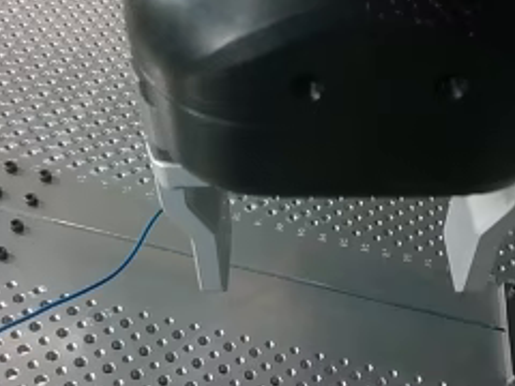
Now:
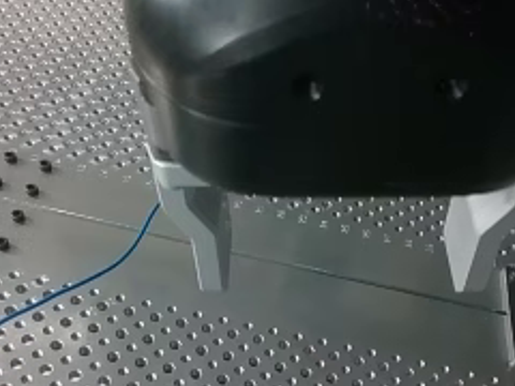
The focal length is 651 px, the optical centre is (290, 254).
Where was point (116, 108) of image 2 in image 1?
[118, 119]
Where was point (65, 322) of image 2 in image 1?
[61, 333]
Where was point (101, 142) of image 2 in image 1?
[102, 153]
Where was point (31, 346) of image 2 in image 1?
[26, 356]
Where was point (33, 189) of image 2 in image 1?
[32, 199]
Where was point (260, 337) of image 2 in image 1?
[257, 350]
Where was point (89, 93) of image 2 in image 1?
[90, 103]
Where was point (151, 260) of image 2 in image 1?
[149, 271]
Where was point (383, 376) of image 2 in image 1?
out of view
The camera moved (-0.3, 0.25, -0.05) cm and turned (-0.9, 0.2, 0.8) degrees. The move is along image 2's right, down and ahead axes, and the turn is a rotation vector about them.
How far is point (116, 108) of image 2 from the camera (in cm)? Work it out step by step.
Same point in image 1: (118, 119)
Lens distortion: small
With the camera's turn undone = (118, 119) rotated by (0.9, -0.2, -0.8) degrees = (113, 111)
Disparity in x = 113 - 116 = -3 px, too small to triangulate
Depth by eye: about 62.9 cm
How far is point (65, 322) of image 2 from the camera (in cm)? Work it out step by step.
Same point in image 1: (61, 333)
Lens distortion: small
With the camera's turn undone = (61, 333) rotated by (0.9, -0.2, -0.8) degrees = (60, 326)
Disparity in x = 60 - 65 = -5 px, too small to triangulate
Depth by eye: about 47.5 cm
